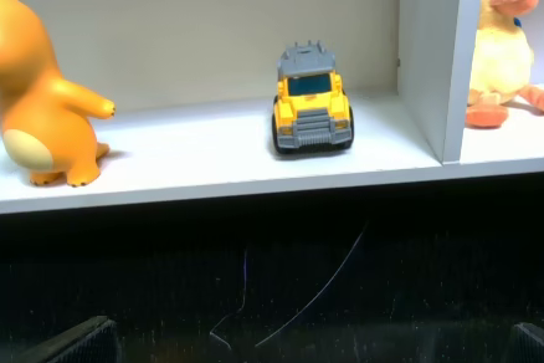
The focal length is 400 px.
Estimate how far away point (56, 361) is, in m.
0.077
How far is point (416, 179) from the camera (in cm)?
29.8
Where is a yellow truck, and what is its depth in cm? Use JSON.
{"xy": [313, 112], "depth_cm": 29.5}
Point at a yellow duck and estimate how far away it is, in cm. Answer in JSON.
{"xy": [503, 54], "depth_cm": 33.3}
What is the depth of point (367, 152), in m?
0.320
